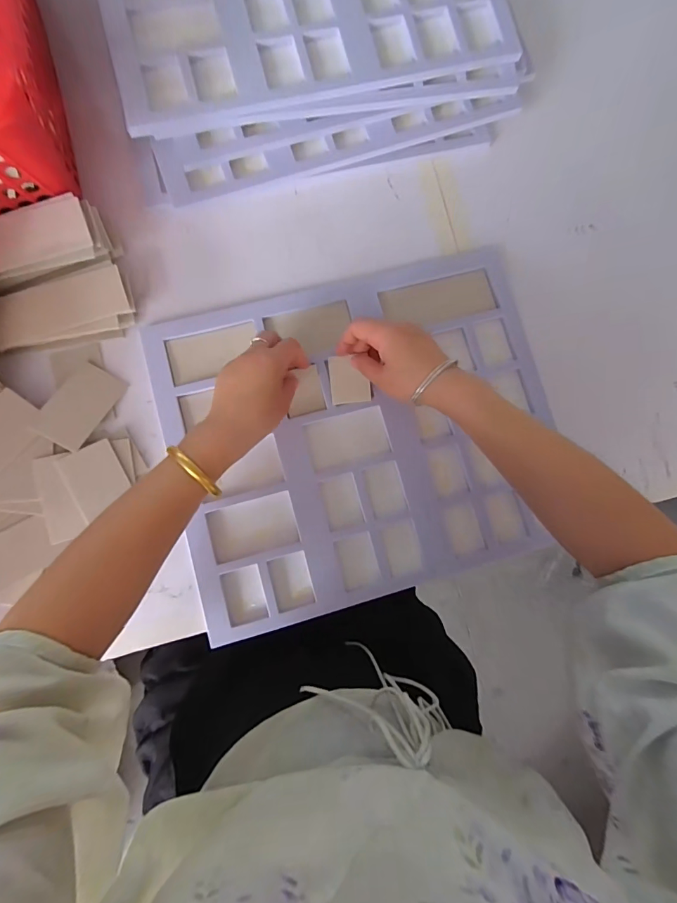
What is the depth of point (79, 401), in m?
0.43
